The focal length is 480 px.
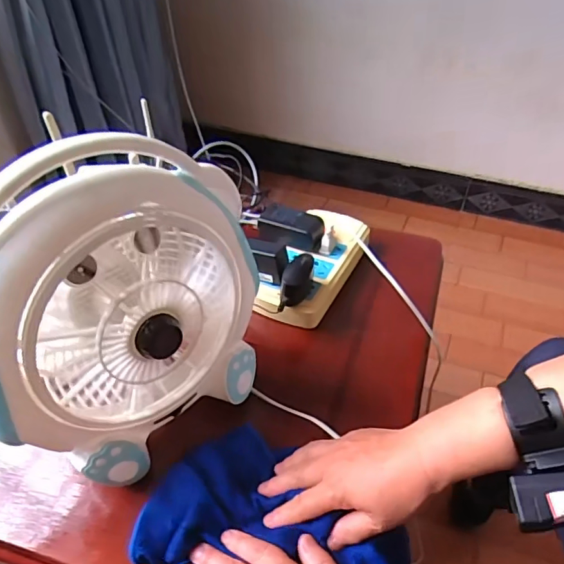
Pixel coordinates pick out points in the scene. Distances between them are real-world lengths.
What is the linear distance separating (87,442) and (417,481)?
0.886 ft

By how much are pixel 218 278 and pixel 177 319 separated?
0.175 feet

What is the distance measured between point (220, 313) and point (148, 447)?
0.486 feet

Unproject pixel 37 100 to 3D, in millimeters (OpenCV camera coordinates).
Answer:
(-610, -444, 1273)

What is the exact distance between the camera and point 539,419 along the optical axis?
28.8 cm

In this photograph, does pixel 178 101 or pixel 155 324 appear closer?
pixel 155 324

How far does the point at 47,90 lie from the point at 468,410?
1.295 m

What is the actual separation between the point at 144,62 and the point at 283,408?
4.343ft

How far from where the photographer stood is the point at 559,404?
0.299m

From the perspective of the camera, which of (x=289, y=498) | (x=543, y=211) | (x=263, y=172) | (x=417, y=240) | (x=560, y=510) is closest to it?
(x=560, y=510)

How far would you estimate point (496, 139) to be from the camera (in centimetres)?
143.4

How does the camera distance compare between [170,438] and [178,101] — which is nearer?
[170,438]

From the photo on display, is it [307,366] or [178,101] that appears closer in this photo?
[307,366]

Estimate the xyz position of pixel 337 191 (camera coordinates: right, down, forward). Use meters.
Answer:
(0.209, -0.322, 1.798)

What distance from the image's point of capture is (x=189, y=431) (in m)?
0.470

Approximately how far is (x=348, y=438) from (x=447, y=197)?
147.5cm

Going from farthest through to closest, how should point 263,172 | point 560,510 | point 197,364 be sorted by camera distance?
1. point 263,172
2. point 197,364
3. point 560,510

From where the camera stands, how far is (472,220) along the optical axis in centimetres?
162.7

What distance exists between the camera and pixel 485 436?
0.312 m

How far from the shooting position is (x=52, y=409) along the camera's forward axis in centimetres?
36.0

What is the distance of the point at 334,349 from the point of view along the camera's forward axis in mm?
564

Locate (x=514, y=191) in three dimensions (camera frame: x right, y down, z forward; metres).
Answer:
(0.769, -0.290, 1.570)

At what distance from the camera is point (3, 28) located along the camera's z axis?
115.6 cm
